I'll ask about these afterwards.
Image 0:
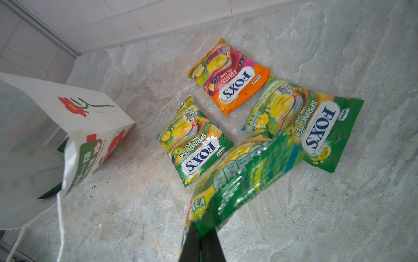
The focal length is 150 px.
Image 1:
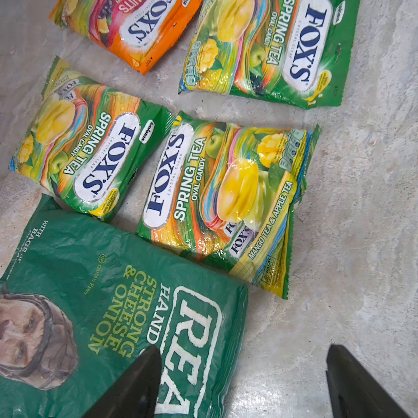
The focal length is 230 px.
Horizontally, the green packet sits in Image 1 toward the left.
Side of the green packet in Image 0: right.
